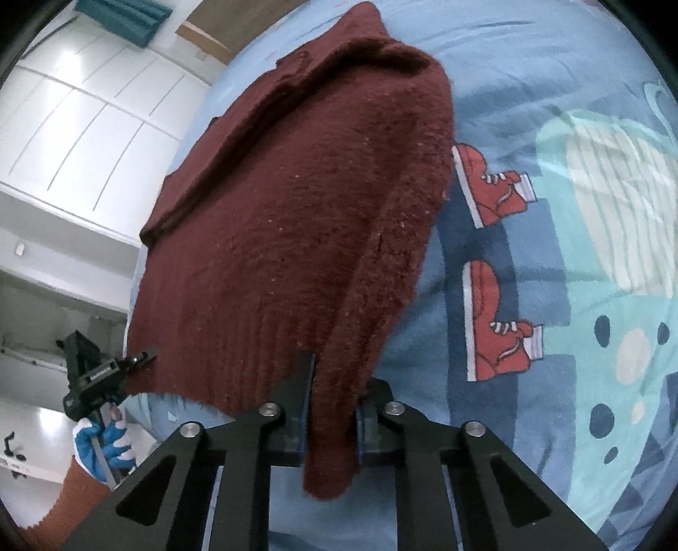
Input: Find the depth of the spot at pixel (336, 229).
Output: 12.2 cm.
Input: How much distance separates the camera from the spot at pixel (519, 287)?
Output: 7.9 cm.
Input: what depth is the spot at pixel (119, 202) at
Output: 85.3 cm.
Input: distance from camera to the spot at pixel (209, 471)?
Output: 5.8 cm.
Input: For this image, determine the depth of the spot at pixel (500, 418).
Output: 7.2 cm.
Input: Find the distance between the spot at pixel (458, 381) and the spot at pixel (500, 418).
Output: 2.2 cm.
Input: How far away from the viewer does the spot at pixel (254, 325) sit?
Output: 14.6 cm.
